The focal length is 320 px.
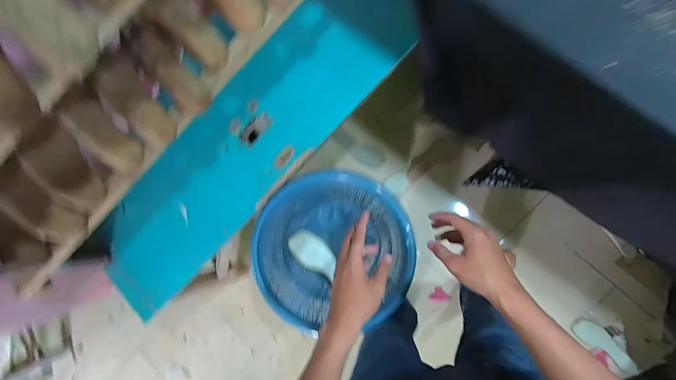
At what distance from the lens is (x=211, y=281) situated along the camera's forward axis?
4.517 feet

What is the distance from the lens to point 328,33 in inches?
30.30

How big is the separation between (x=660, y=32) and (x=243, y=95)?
29.53 inches

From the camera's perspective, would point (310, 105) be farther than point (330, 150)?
No

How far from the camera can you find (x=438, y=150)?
52.36 inches

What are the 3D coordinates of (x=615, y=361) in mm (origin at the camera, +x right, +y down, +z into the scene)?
(1026, 635, 1183)

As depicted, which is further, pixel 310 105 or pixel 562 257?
pixel 562 257

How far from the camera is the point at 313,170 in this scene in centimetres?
135.5

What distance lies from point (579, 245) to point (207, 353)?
1656mm

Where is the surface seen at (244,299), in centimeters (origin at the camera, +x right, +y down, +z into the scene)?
(-41.4, 48.3, 141.2)

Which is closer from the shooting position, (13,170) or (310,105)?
(13,170)

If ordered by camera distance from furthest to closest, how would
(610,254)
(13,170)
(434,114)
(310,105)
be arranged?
(610,254), (434,114), (310,105), (13,170)

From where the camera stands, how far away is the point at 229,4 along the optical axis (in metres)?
0.494

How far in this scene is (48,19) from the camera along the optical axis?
0.986ft

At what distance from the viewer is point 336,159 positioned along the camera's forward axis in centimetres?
138.7

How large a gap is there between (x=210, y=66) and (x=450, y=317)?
47.77 inches

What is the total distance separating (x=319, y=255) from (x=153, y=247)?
44.0cm

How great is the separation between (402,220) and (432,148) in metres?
0.666

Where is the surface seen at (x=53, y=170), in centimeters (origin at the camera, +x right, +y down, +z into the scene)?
(-45.3, -3.1, 51.1)

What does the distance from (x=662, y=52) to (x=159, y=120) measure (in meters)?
0.724

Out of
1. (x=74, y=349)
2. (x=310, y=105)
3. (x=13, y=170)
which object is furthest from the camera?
(x=74, y=349)

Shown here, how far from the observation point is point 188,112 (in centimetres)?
52.2

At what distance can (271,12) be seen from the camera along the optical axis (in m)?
0.528
